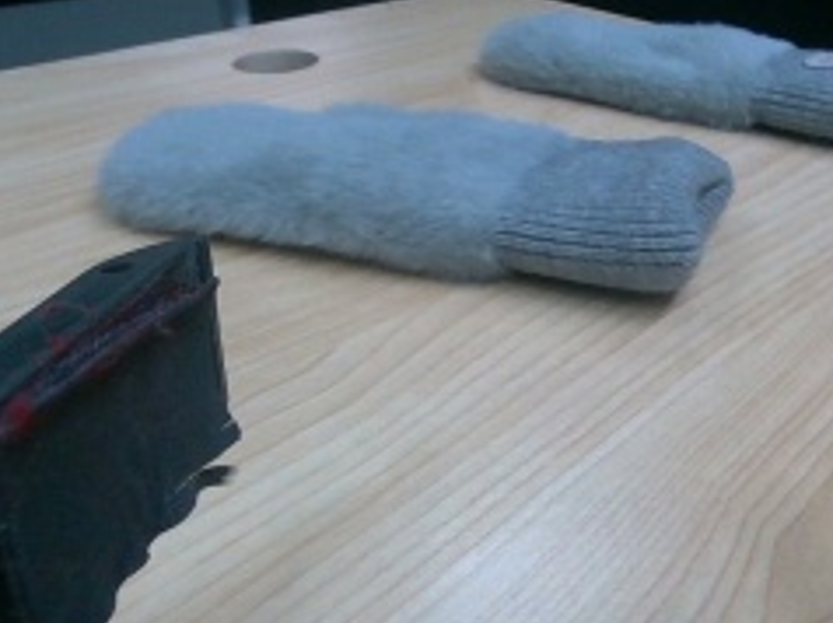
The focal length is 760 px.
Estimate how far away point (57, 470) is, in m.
0.063
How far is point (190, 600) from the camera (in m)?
0.145
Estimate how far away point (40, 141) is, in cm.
33.9
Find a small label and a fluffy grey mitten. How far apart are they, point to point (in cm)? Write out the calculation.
Small label: at (827, 61), depth ≈ 35.5 cm
Fluffy grey mitten: at (460, 197), depth ≈ 24.3 cm
Gap across the image ≈ 17.9 cm
Depth gap = 35.5 − 24.3 = 11.2 cm
Straight-line distance = √(gap across the image² + depth gap²) = √(17.9² + 11.2²) = 21.1 cm
